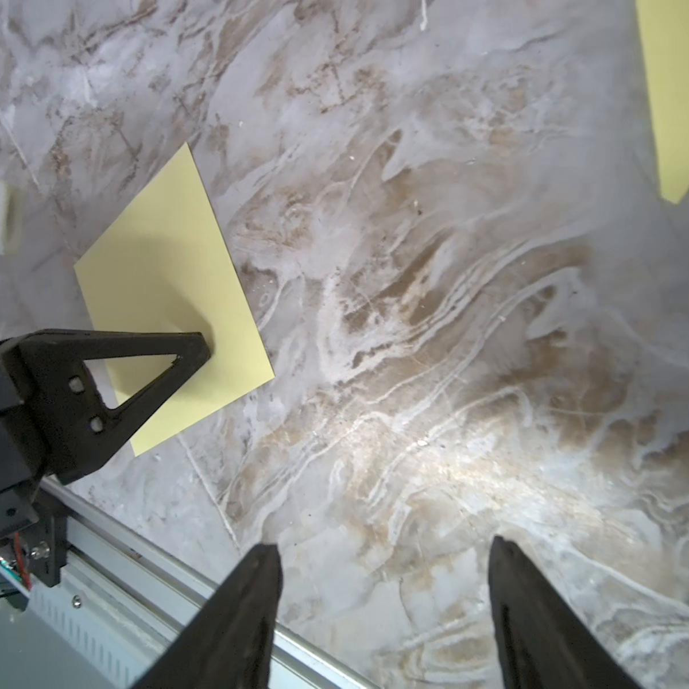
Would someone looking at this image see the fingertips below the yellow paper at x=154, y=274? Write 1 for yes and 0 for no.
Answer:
1
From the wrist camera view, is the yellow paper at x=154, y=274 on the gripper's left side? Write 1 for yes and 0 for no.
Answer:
1
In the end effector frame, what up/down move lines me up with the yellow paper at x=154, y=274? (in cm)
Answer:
Up 1.2 centimeters
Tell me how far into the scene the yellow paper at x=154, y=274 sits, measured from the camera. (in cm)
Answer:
Approximately 25.5 centimeters
